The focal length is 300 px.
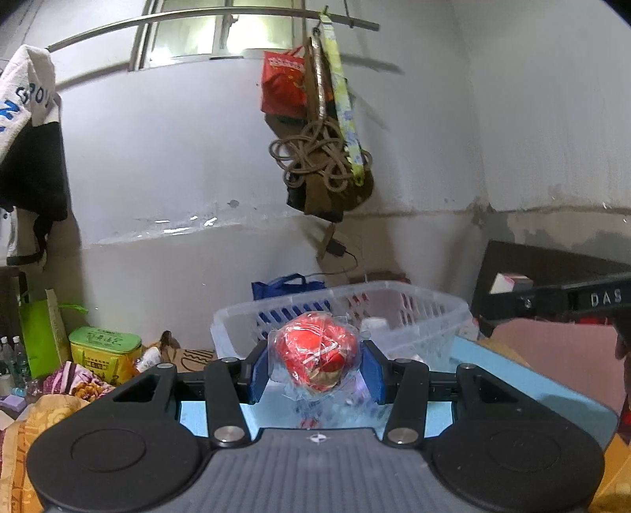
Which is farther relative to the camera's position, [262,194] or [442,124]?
[442,124]

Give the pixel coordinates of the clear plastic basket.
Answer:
(430, 304)

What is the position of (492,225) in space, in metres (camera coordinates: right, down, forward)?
(0.881, -0.275, 1.248)

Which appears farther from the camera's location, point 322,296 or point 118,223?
point 118,223

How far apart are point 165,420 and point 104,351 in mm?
990

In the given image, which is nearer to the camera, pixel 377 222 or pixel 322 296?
pixel 322 296

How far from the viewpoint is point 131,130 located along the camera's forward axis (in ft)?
2.674

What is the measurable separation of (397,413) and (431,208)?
125.8 cm

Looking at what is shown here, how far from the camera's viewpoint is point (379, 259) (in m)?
1.155

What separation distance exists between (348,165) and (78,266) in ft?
3.349

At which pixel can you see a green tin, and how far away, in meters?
(105,345), 0.795 meters

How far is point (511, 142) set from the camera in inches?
40.21

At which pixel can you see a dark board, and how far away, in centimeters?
(532, 268), 97.3 centimeters

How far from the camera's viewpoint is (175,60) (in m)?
0.824

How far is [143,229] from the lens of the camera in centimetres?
90.0

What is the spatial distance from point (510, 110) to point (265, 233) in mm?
1258

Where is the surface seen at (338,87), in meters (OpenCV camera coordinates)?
(0.070, -0.563, 0.725)

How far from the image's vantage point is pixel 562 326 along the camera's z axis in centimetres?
67.5

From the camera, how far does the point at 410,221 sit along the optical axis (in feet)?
3.814

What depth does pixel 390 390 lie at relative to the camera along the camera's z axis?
0.100m
